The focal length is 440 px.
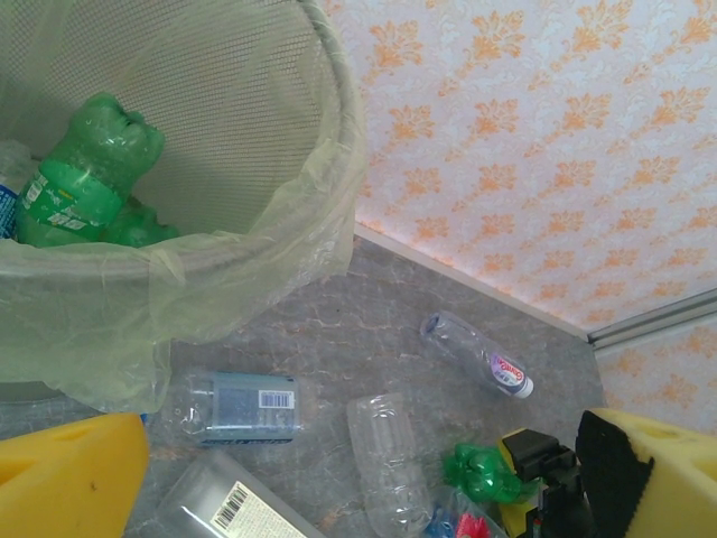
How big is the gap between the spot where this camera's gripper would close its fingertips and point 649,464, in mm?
52

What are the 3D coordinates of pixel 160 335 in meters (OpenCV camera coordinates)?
(-0.069, 0.024, 0.158)

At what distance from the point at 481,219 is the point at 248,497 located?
471 mm

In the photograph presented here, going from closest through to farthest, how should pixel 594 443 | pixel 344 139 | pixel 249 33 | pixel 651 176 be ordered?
pixel 594 443 → pixel 344 139 → pixel 249 33 → pixel 651 176

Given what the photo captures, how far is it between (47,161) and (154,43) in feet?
0.377

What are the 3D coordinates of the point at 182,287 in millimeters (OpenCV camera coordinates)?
(-54, 5, 138)

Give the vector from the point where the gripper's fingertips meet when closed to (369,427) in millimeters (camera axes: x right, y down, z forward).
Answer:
(15, 119, 336)

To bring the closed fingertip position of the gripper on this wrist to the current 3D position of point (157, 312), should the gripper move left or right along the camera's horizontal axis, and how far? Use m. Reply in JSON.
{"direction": "left", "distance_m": 0.064}

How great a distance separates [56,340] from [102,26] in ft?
0.862

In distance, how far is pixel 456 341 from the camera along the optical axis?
59.8 centimetres

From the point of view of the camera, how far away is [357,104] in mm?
227

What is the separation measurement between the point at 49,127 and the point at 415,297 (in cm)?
45.3

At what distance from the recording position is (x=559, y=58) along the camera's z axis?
431 millimetres

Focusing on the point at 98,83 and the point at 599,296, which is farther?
the point at 599,296

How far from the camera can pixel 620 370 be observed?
0.847 meters

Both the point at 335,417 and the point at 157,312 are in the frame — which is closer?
the point at 157,312

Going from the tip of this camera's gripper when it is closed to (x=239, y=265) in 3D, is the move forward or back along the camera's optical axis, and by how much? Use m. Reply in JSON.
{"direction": "forward", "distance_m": 0.058}

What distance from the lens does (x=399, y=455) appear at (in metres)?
0.423

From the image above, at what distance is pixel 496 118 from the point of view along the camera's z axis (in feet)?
1.614

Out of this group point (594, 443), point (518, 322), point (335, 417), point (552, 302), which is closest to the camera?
point (594, 443)

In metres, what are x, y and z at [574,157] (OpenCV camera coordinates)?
(0.268, -0.137, 0.531)

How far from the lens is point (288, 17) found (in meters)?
0.257

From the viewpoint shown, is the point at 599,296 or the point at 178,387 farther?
the point at 599,296

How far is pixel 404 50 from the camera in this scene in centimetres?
43.5

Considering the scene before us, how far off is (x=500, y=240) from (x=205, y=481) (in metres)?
0.522

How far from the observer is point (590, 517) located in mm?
413

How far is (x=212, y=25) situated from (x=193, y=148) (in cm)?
9.2
